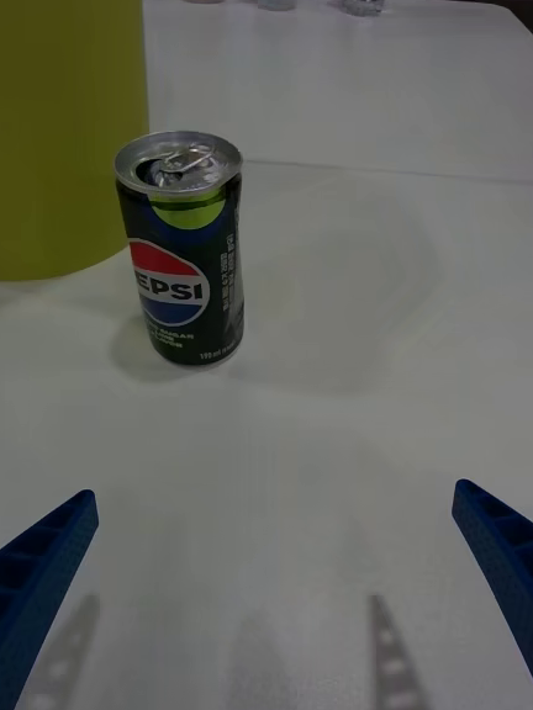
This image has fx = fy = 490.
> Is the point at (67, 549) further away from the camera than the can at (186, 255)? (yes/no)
no
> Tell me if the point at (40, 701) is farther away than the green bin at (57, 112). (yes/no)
no
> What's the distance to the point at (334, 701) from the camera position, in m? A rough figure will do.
0.16 metres
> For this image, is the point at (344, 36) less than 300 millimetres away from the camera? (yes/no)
no
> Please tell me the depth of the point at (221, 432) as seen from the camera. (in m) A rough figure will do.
0.23 metres
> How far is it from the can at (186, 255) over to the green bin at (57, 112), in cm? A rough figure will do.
12 centimetres
